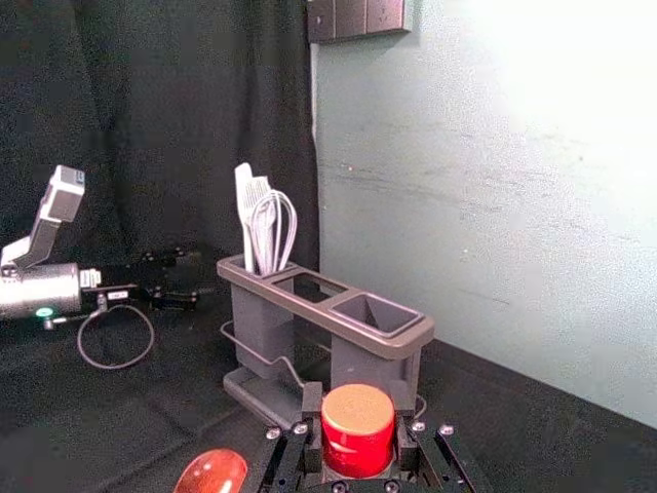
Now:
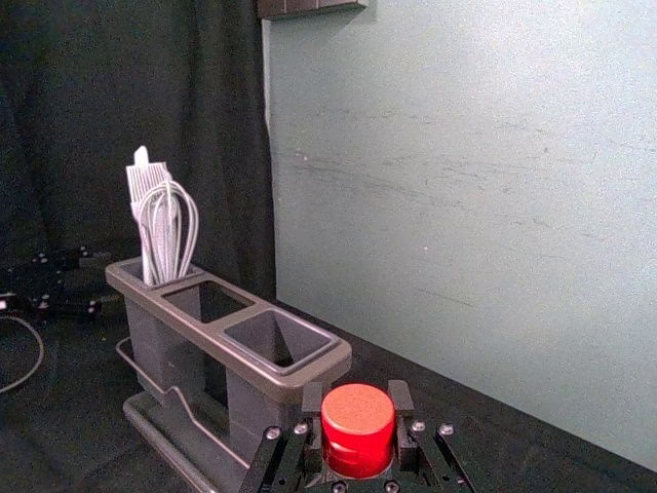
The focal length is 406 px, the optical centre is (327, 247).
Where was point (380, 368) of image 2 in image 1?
[430, 352]
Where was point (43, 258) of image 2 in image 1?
[150, 257]
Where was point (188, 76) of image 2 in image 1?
[245, 96]
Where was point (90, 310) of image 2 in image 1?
[193, 300]
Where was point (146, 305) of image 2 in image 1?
[258, 291]
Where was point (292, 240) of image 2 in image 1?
[336, 244]
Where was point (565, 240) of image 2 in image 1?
[600, 242]
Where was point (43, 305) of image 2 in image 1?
[157, 295]
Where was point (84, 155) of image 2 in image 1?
[156, 169]
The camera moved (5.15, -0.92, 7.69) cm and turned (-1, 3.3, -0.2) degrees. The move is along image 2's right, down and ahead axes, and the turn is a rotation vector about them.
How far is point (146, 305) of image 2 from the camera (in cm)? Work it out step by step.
Match in image 1: (258, 291)
Lens distortion: small
Corrected for the turn = (258, 291) rotated by (1, -3.3, 0.2) degrees = (234, 284)
Disparity in x = 234 − 146 = 88 px
Pixels from centre = 234 − 327 = -93 px
Depth = (focal length × move right − pixels from centre × move ahead) / disparity = (406 × 5.15 − (-93) × 7.69) / 88 = (2090.9 − (-715.17)) / 88 = 2806.07 / 88 = 31.9 cm
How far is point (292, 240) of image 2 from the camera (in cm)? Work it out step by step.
Match in image 1: (336, 244)
Lens distortion: small
Corrected for the turn = (336, 244) rotated by (1, -3.3, 0.2) degrees = (313, 237)
Disparity in x = 313 − 292 = 21 px
Pixels from centre = 313 − 327 = -14 px
Depth = (focal length × move right − pixels from centre × move ahead) / disparity = (406 × 5.15 − (-14) × 7.69) / 21 = (2090.9 − (-107.66)) / 21 = 2198.56 / 21 = 104.7 cm
